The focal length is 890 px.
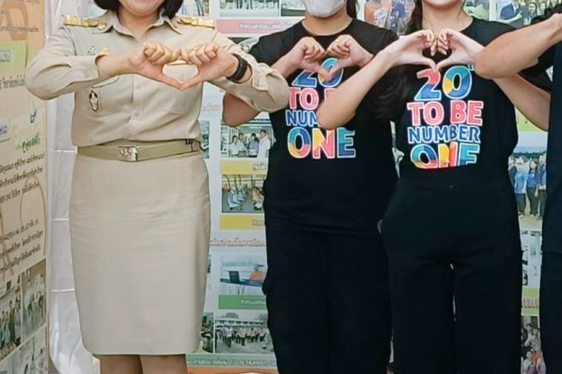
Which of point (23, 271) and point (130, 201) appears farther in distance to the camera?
point (23, 271)

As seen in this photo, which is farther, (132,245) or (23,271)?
(23,271)

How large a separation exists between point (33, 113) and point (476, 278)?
177cm

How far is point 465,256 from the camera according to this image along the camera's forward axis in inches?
88.2

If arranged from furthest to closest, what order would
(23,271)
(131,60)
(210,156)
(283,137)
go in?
(210,156) > (23,271) > (283,137) > (131,60)

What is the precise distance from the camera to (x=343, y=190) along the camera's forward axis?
2.44 metres

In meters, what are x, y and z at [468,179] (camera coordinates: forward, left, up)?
(2.22, -0.47, 0.02)

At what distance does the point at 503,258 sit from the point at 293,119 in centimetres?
69

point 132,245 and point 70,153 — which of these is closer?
point 132,245

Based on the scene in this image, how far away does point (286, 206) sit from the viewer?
2.49 m

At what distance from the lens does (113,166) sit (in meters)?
2.31

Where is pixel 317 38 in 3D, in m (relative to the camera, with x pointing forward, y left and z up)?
(2.47, -0.10, 0.42)

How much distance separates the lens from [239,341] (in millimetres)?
3870

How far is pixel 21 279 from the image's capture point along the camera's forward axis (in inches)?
126

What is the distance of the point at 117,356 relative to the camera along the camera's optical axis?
2.45m

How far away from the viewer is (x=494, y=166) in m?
2.24

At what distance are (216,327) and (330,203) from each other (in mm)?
1580

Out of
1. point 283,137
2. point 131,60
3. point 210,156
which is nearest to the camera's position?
point 131,60

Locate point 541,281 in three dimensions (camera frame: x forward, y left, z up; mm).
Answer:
(2223, -652, -236)

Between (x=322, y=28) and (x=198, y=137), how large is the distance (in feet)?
1.52

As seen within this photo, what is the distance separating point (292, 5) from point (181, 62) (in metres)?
1.66

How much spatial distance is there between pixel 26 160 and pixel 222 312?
1123 millimetres

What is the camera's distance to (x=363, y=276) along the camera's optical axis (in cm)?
248
